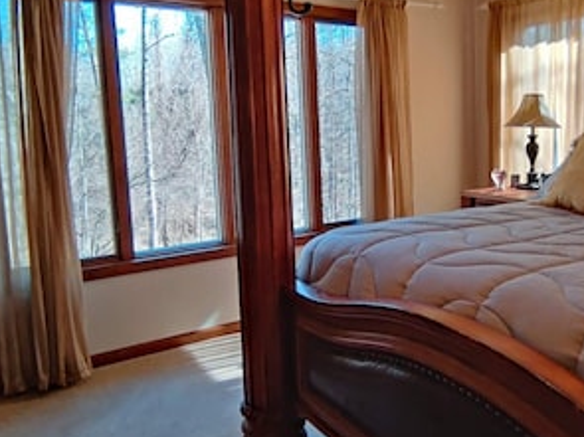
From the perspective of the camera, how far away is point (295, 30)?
385cm

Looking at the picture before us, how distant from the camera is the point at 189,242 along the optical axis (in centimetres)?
378

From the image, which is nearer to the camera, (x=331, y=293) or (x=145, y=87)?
(x=331, y=293)

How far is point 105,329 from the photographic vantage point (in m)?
3.50

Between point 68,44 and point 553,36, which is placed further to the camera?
point 553,36

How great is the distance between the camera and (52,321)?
3.19m

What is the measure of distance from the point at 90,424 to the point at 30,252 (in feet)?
3.00

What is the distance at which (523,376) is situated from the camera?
119cm

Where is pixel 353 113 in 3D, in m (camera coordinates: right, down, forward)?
(0.47, -0.77, 4.10)

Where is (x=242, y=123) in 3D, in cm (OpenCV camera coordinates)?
(-16, -34, 205)

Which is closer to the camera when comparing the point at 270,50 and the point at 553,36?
the point at 270,50

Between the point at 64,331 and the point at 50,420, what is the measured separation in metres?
0.47

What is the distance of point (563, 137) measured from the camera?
12.3 feet

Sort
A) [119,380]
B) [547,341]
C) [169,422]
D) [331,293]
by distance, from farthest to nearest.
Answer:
[119,380] > [169,422] > [331,293] > [547,341]

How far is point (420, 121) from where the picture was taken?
431cm

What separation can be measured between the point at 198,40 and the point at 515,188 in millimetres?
2342

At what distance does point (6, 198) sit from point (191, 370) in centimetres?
129

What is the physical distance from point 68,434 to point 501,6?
12.5ft

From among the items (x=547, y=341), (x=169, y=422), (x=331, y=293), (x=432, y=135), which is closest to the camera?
(x=547, y=341)

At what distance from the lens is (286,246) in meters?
2.17

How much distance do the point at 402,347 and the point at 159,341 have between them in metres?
2.35

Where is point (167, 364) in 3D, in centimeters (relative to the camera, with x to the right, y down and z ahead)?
(-67, 82, 342)

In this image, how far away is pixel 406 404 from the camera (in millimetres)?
1627
